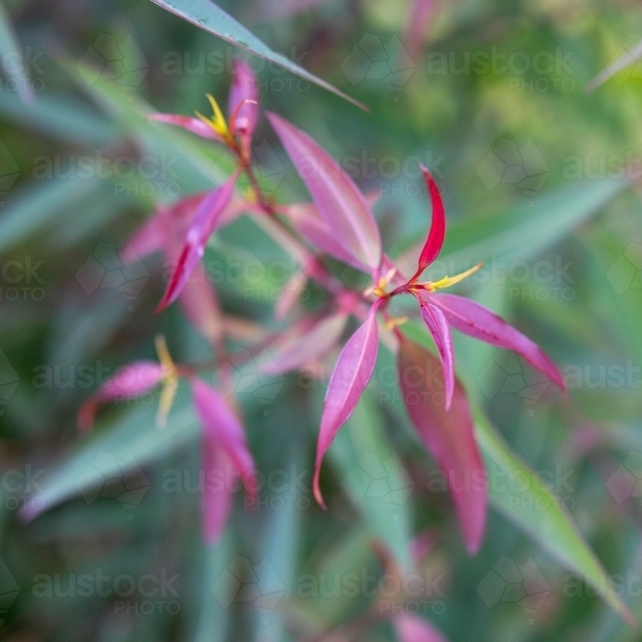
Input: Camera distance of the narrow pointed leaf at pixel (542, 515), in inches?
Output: Depth: 11.9in.
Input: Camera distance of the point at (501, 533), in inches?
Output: Depth: 17.6in.
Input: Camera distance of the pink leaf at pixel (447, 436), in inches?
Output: Depth: 10.3in.
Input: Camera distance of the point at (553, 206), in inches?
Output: Depth: 14.3in.
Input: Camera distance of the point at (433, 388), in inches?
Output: Depth: 10.2in.
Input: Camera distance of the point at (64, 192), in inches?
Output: Depth: 17.3in.
